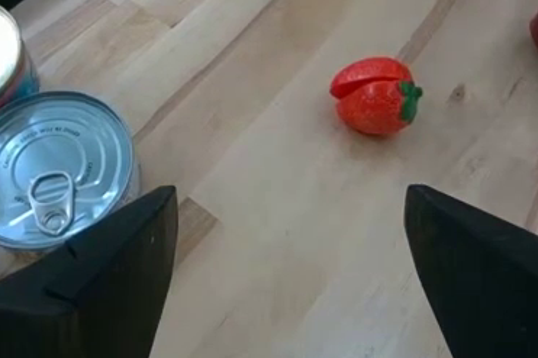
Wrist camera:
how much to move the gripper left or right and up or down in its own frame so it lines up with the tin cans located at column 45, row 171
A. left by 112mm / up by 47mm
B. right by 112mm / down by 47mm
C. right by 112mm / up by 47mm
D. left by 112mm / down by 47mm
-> D
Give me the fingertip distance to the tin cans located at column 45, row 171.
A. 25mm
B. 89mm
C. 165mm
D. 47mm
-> C
